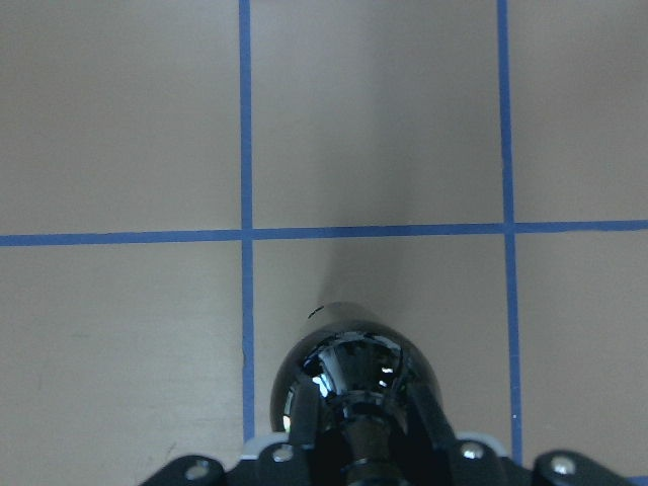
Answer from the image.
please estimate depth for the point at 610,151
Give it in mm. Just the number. 443
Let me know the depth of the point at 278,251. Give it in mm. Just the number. 423
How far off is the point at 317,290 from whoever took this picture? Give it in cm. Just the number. 42.4
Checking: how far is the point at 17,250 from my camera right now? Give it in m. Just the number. 0.411
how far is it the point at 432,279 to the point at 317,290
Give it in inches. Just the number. 4.2
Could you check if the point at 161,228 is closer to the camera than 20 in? yes
